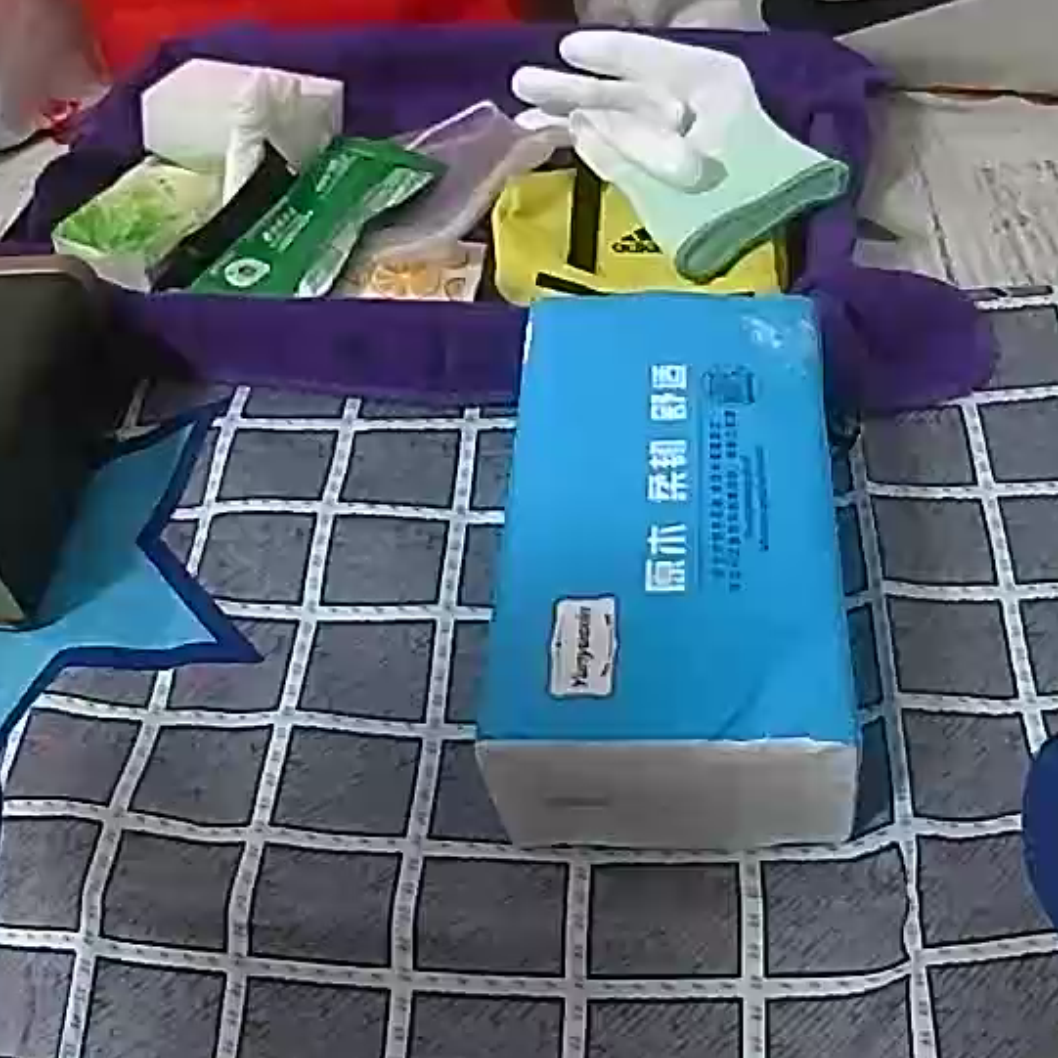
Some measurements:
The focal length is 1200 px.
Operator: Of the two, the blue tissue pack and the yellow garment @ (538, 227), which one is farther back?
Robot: The yellow garment
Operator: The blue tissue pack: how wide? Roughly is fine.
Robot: 85mm
